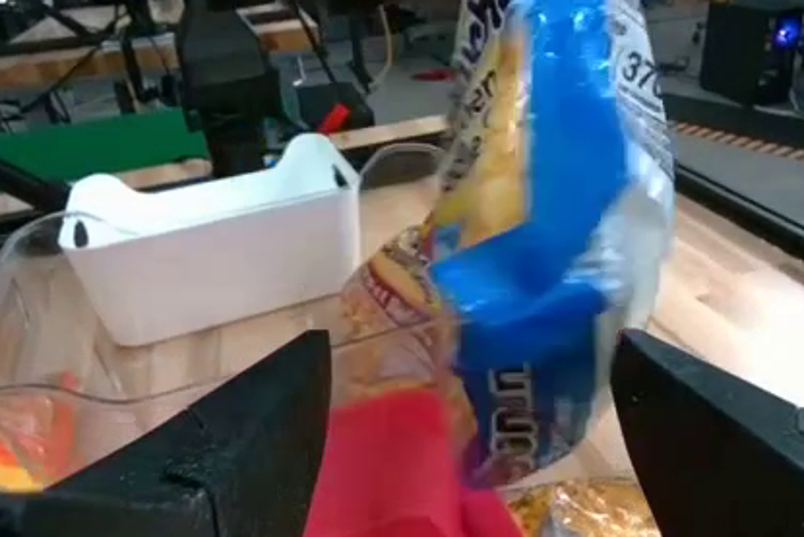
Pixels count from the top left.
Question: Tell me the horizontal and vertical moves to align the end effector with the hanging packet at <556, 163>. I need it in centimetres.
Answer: Right by 1.2 cm, up by 3.3 cm.

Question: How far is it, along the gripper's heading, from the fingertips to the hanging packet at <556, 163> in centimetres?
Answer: 1.2 cm.

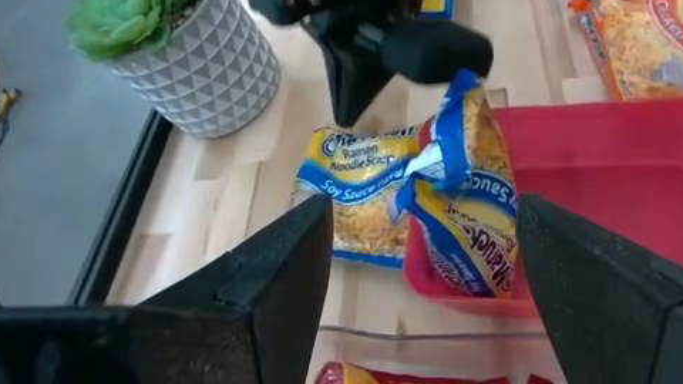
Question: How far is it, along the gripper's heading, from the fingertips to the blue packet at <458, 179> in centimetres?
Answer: 10.7 cm.

